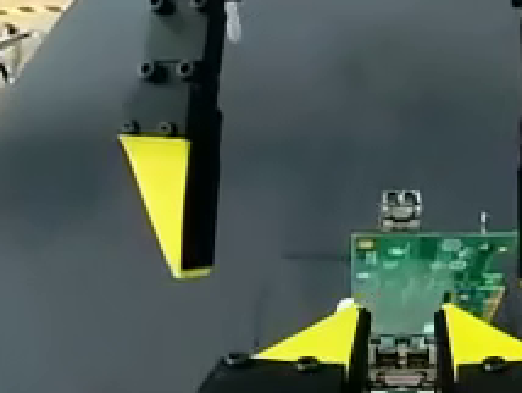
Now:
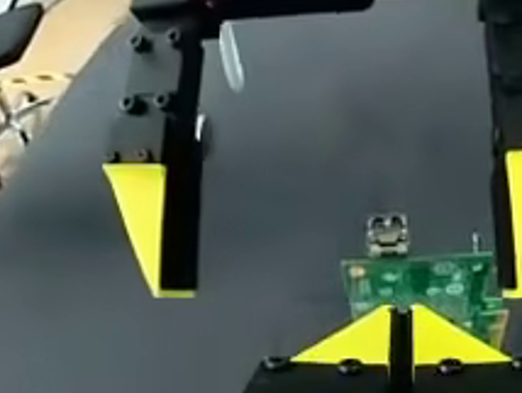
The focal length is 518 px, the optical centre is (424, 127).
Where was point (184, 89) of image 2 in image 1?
[208, 56]
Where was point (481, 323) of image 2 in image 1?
[478, 298]
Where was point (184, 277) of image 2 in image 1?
[202, 255]
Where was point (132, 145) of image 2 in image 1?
[155, 117]
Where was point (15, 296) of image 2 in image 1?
out of view
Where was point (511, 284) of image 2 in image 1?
out of view
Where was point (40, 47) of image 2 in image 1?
out of view
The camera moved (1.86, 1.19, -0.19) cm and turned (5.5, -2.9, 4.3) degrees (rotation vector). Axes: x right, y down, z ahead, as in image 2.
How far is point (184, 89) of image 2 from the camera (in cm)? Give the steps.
Match in image 1: (208, 56)
Lens distortion: too large to triangulate
Depth by eye ~ 14.5 cm
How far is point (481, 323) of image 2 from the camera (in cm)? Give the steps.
Match in image 1: (478, 298)
Lens distortion: too large to triangulate
Depth by eye ~ 21.5 cm
